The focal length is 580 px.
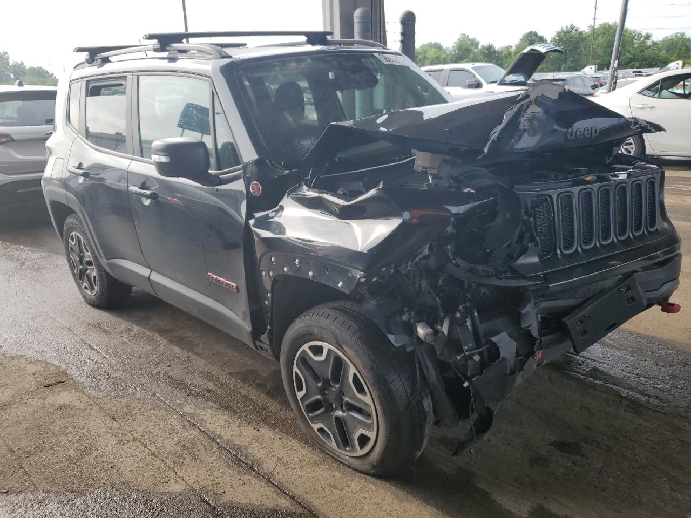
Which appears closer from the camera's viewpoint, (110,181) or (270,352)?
(270,352)

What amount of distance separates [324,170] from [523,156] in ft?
3.31

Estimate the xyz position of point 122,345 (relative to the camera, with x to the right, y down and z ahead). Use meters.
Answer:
(-1.66, 0.64, 4.30)

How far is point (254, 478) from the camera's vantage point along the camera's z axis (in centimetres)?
279

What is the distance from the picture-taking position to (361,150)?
309cm

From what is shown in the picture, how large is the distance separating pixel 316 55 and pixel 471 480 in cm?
258

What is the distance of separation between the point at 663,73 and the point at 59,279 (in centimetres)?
962

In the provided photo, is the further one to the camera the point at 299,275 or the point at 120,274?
the point at 120,274

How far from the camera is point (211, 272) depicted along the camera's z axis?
130 inches

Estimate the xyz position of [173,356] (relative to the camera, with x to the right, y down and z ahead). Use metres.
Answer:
(-1.22, 0.69, 4.09)

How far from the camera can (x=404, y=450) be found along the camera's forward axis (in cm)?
250

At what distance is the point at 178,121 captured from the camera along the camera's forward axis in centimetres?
344

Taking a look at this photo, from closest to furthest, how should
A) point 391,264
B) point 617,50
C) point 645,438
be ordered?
point 391,264 < point 645,438 < point 617,50

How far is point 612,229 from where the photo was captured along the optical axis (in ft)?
9.30

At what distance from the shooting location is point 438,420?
2.51m

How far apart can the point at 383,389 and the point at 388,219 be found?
70 cm

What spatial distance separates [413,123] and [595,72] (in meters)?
50.8

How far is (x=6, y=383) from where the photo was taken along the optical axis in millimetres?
3830

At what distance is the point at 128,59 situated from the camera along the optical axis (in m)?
3.99

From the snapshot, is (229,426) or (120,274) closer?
(229,426)

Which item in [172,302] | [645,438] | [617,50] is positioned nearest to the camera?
[645,438]

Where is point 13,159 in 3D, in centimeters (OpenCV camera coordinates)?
(-430, -129, 748)

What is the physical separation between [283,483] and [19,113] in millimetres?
7237
